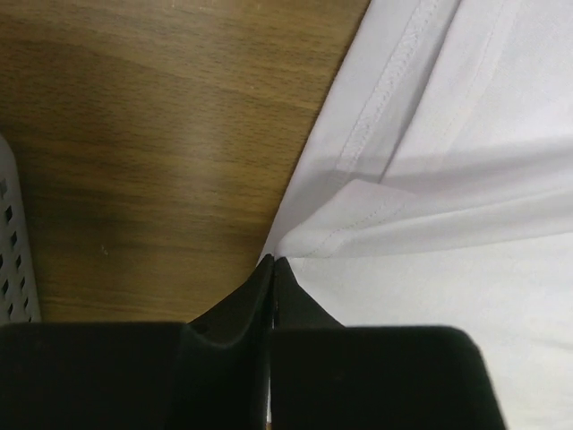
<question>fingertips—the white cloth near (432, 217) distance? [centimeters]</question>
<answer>I'd put it at 7 cm.</answer>
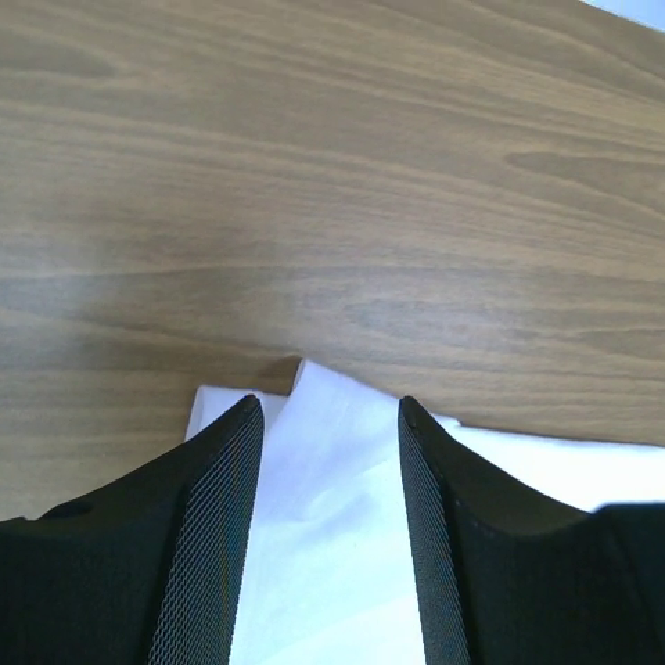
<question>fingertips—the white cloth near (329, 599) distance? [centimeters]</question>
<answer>I'd put it at 11 cm.</answer>
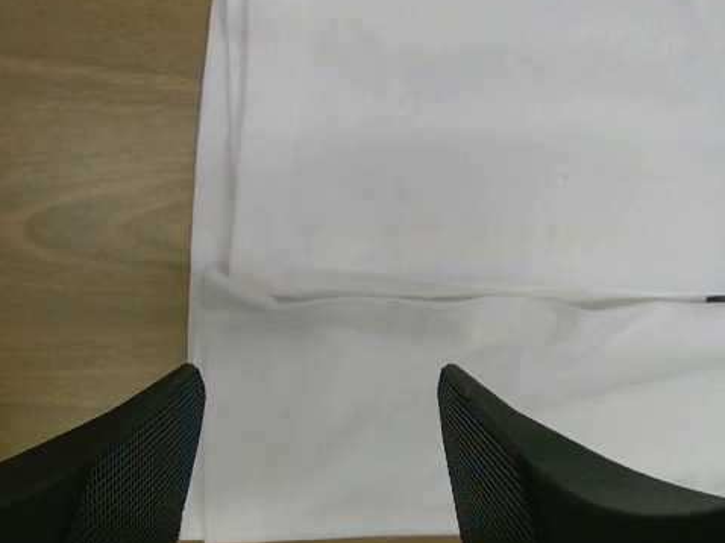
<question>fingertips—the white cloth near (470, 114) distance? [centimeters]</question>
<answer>I'd put it at 12 cm.</answer>
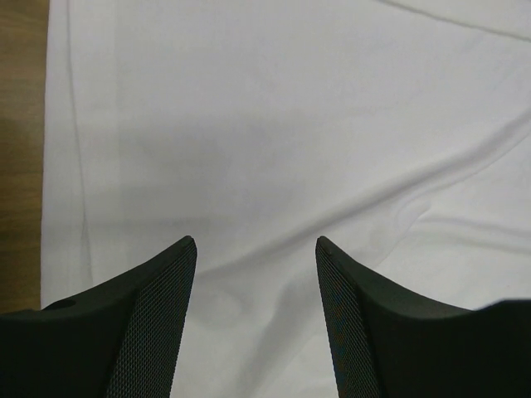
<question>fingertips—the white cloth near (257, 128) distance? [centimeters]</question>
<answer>I'd put it at 9 cm.</answer>
